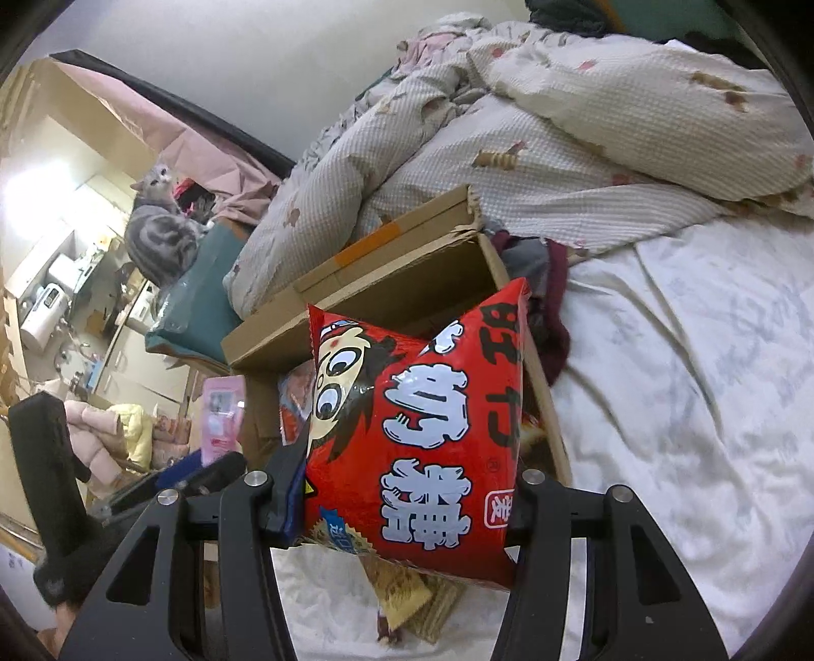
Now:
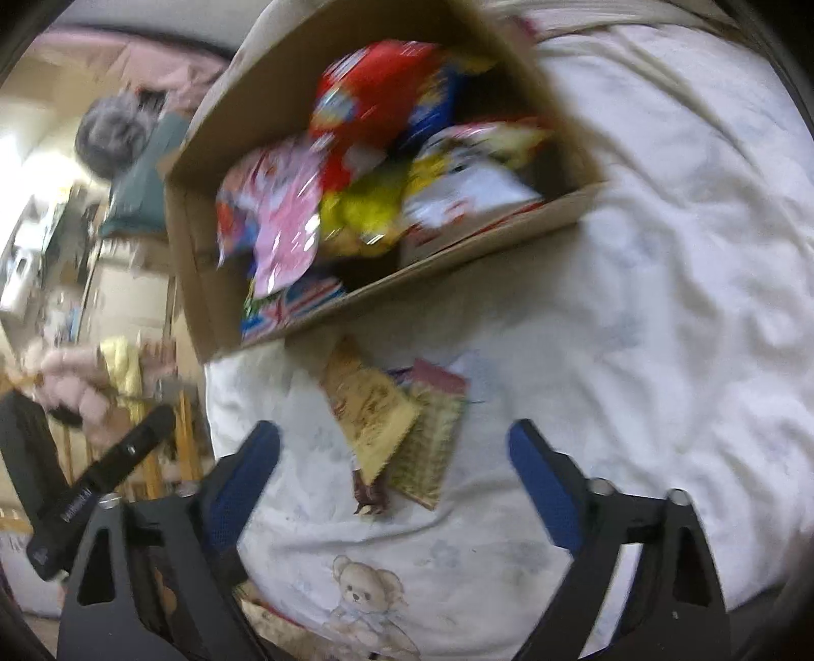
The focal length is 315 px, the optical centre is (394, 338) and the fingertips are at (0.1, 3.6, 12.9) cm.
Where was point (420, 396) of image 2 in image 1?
[434, 583]
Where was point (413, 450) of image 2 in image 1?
[425, 612]
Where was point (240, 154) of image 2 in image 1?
[300, 360]
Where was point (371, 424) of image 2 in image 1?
[398, 594]
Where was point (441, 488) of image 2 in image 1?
[441, 632]
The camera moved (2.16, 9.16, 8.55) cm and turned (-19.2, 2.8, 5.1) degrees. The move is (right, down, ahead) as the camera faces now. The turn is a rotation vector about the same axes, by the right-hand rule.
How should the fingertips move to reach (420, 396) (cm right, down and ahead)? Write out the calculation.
In image 1: (434, 583)
Lens distortion: too large to triangulate
Depth ≈ 17.6 cm
Right of the camera = (x - centre x) * depth / focal length = (420 - 394) * 17.6 / 315 = 1.5 cm
Down from the camera = (y - centre y) * depth / focal length = (396 - 338) * 17.6 / 315 = 3.2 cm
From the fingertips = (right, down, depth) - fingertips = (1.5, 3.2, 17.6) - (0.1, 3.6, 12.9) = (1.4, -0.4, 4.7) cm
Between the fingers? no
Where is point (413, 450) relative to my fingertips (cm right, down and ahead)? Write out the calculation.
In image 1: (425, 612)
Lens distortion: too large to triangulate
Depth ≈ 18.3 cm
Right of the camera ≈ 1.2 cm
Down from the camera ≈ 6.9 cm
From the fingertips = (right, down, depth) - fingertips = (1.2, 6.9, 18.3) - (0.1, 3.6, 12.9) = (1.1, 3.3, 5.4) cm
Between the fingers? no
